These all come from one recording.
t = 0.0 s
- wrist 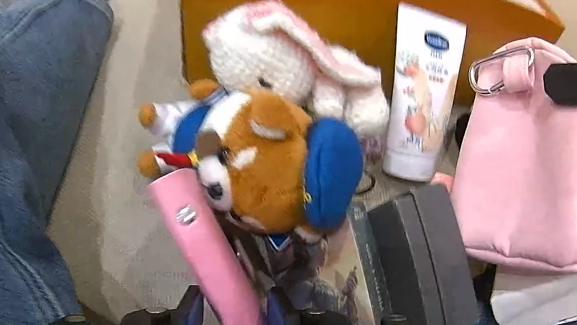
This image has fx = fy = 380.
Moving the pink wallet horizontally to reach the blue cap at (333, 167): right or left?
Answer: Left.
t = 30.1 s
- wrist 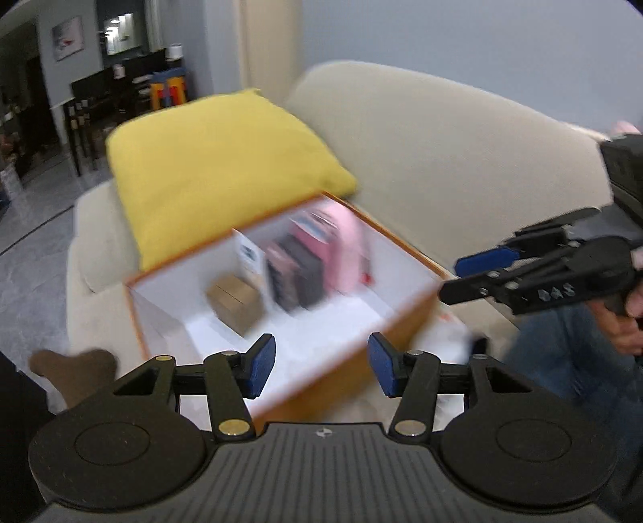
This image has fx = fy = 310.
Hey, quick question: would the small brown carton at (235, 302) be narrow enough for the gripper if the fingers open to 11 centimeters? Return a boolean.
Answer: True
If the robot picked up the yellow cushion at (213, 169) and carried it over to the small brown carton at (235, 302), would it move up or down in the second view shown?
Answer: Down.
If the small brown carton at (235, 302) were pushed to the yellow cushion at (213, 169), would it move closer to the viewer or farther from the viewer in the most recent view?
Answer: Farther.
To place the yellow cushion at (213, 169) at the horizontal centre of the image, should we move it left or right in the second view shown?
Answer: Right.
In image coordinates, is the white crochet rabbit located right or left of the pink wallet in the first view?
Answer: Left.
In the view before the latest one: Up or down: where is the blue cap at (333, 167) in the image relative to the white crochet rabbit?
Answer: Down.
